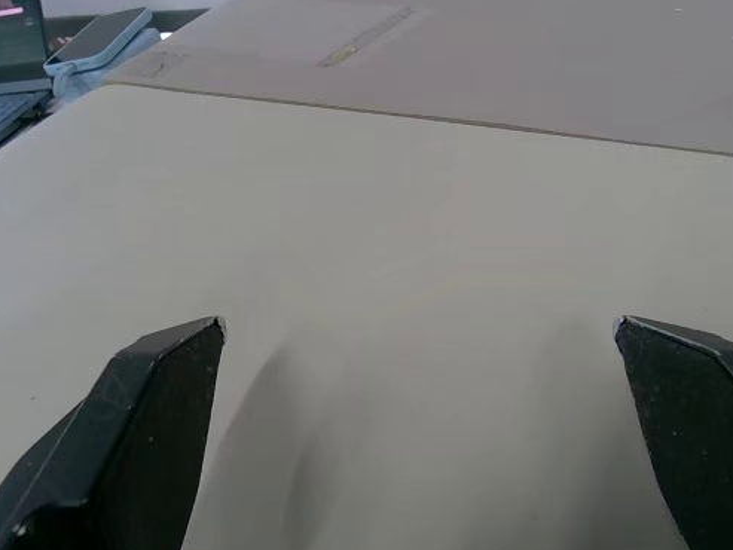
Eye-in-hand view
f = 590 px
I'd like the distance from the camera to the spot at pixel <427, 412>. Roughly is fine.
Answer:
Somewhere near 11 cm.
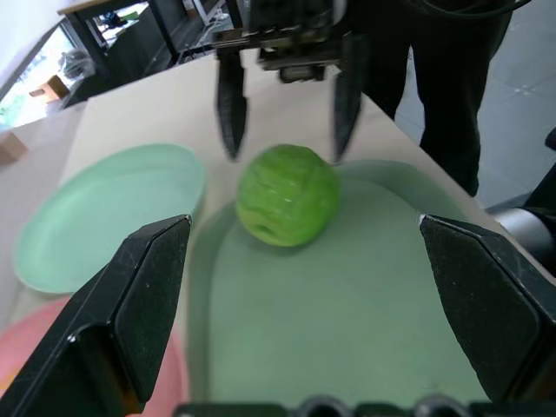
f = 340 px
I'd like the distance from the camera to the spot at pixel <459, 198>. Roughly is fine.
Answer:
Somewhere near 25 cm.
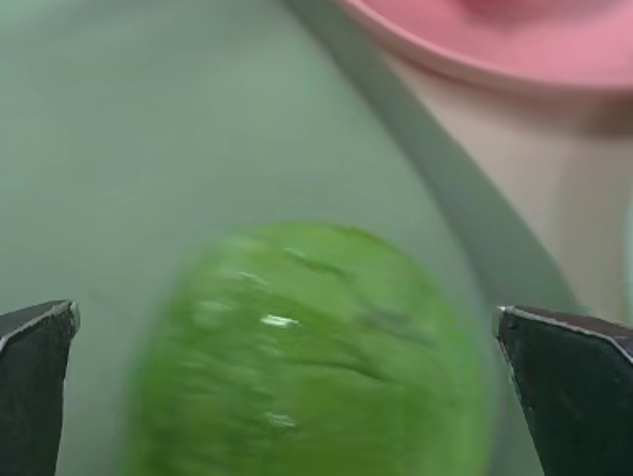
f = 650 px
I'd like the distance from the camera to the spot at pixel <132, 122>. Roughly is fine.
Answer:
Somewhere near 20 cm.
